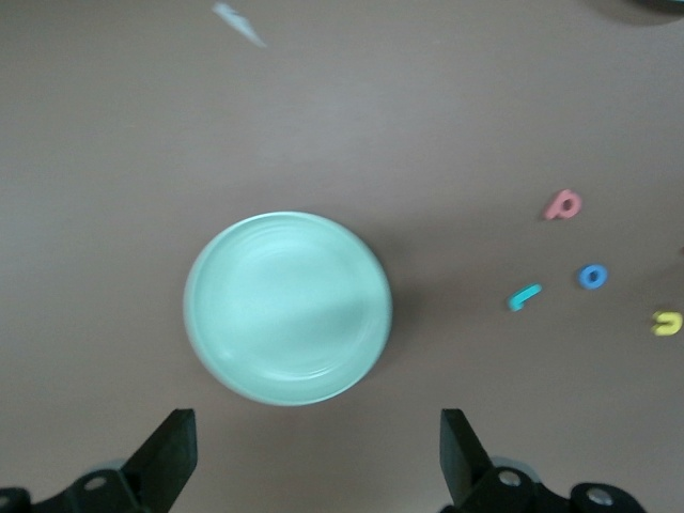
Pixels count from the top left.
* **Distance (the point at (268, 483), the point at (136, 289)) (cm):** 26.3
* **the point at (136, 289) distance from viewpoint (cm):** 42.6
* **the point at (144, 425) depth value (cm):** 45.7
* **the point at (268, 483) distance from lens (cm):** 47.0
